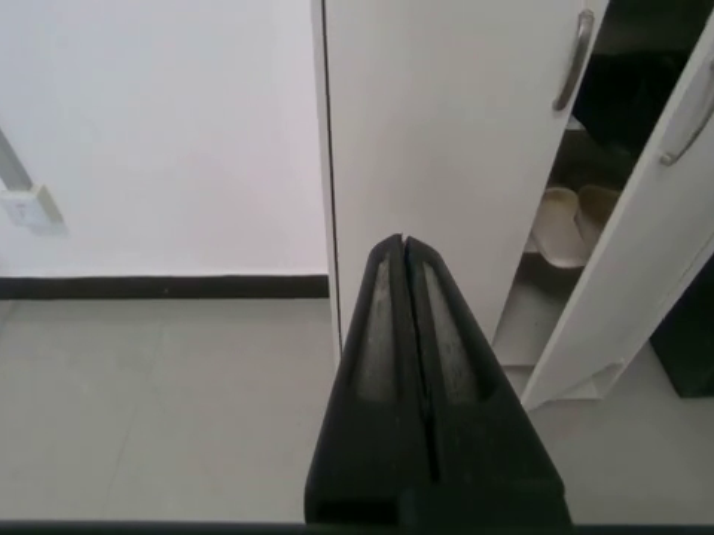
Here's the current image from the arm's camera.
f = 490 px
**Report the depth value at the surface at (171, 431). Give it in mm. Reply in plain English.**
902 mm or so.

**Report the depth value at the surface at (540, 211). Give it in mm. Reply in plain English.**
753 mm or so.

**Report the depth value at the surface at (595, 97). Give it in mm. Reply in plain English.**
591 mm or so.

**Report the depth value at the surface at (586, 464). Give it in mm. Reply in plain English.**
870 mm or so.

